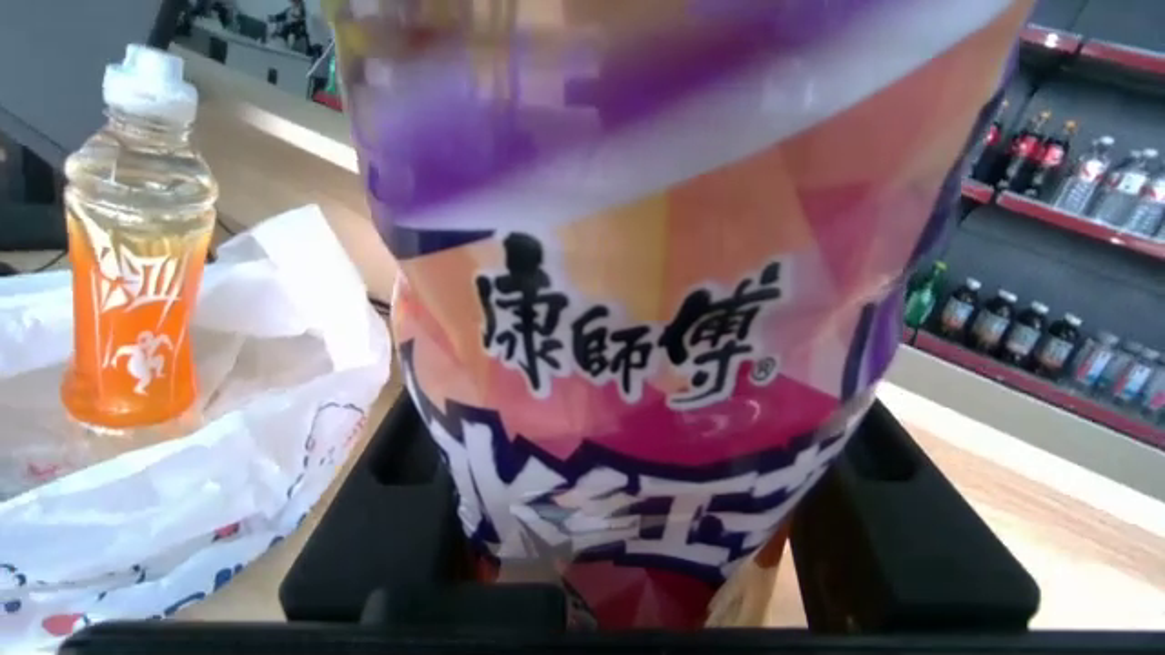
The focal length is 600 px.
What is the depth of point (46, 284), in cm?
38.9
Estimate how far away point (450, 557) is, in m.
0.08
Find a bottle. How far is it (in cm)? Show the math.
Position in the image: (142, 190)
Edges: (138, 426), (142, 46)
Size in the image = √((142 - 138)² + (426 - 46)²) = 380 px
Actual size ≈ 21.9 cm
Depth = focal length × actual size / size in the image = 600 × 21.9 / 380 = 34.6 cm
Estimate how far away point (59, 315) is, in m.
0.38
